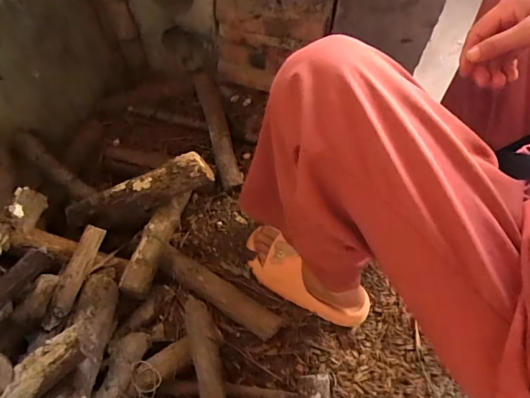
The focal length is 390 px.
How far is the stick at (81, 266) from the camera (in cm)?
62.4
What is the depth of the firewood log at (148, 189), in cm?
70.3
